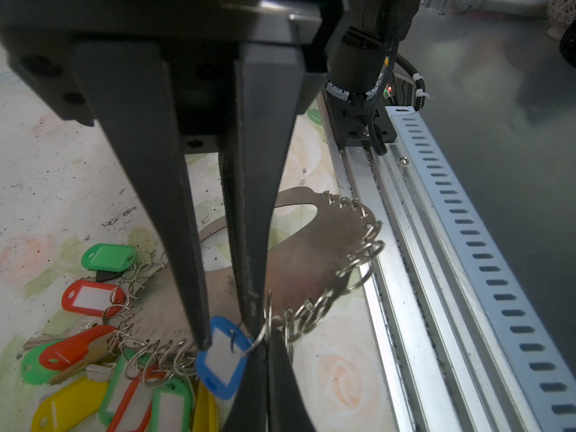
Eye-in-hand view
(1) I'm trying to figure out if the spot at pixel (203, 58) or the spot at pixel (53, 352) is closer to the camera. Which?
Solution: spot at pixel (203, 58)
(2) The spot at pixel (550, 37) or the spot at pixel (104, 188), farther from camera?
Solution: spot at pixel (550, 37)
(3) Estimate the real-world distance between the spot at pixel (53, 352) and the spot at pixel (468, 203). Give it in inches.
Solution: 14.0
